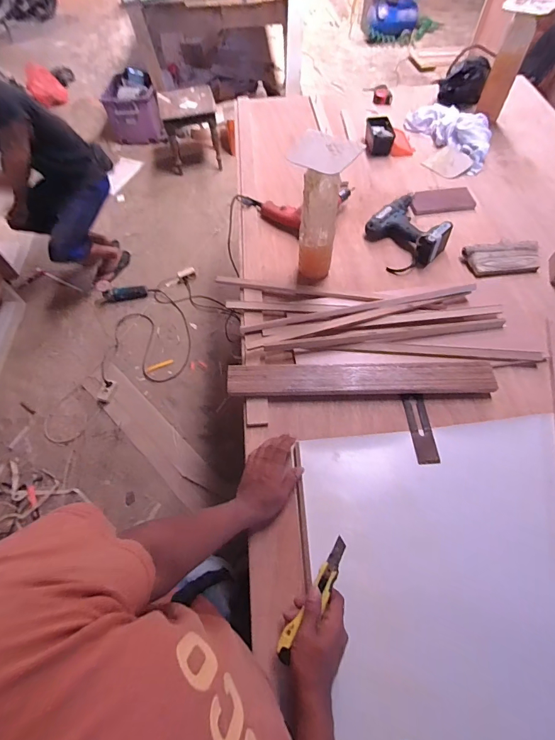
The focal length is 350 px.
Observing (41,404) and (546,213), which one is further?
(41,404)

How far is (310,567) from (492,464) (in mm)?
410

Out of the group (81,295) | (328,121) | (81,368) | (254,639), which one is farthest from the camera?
(81,295)

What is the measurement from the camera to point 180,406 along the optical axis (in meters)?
1.714

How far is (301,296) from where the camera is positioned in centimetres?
90.9

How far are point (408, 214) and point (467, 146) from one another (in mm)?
411

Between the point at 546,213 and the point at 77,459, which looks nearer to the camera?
the point at 546,213

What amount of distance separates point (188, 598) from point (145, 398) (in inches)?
48.86

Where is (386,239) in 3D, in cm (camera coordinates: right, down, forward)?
(31.2, -37.6, 102.0)

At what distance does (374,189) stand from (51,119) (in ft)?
4.968

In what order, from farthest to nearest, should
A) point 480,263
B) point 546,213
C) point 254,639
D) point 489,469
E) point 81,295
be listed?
1. point 81,295
2. point 546,213
3. point 480,263
4. point 489,469
5. point 254,639

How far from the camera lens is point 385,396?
771 mm

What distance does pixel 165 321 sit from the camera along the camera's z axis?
6.484 ft

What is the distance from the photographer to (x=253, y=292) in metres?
0.917

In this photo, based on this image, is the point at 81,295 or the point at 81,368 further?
the point at 81,295

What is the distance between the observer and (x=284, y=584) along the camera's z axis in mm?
599

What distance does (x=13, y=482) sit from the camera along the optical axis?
153.3 cm

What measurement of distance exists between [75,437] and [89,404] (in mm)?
178

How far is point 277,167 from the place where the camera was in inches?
48.66

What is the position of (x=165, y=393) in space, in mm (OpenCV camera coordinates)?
(-555, 117, 1752)

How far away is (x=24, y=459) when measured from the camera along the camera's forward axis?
5.186 ft

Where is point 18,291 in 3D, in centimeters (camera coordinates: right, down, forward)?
(-154.2, -46.7, 211.2)

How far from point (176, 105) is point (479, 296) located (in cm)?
241.5
